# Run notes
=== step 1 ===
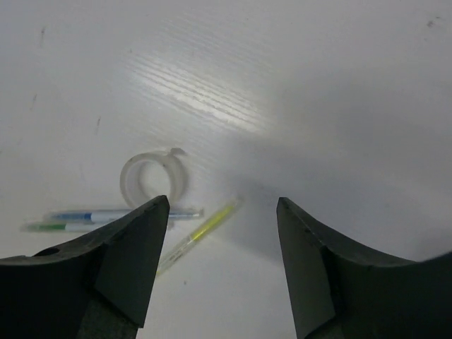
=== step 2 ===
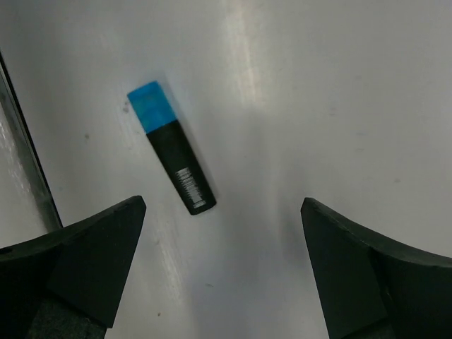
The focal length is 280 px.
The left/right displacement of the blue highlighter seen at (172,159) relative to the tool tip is 40mm to the left.
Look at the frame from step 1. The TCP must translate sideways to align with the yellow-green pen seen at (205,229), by 18mm to the left.
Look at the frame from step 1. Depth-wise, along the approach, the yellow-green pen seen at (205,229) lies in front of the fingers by 33mm.
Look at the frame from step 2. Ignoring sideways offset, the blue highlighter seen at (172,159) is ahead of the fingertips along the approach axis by 58mm.
